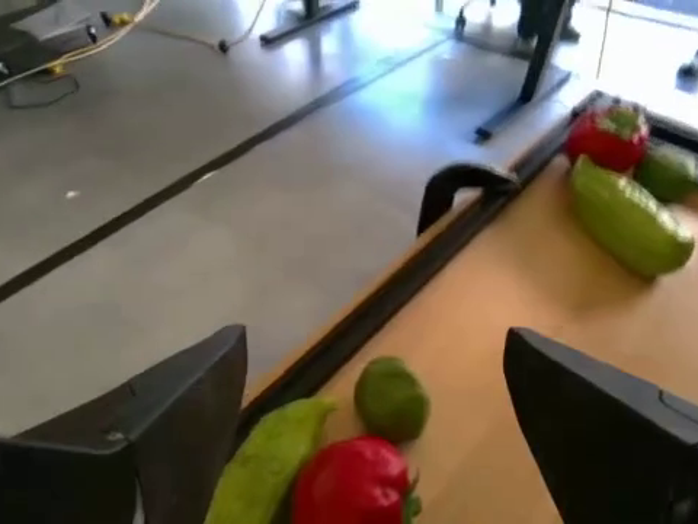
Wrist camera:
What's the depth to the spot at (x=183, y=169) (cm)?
195.9 cm
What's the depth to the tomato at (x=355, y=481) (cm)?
22.9 cm
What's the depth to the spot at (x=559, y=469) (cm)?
8.5 cm
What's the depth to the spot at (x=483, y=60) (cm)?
257.7 cm
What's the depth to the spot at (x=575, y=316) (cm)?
36.9 cm
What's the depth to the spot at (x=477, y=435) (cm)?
30.7 cm
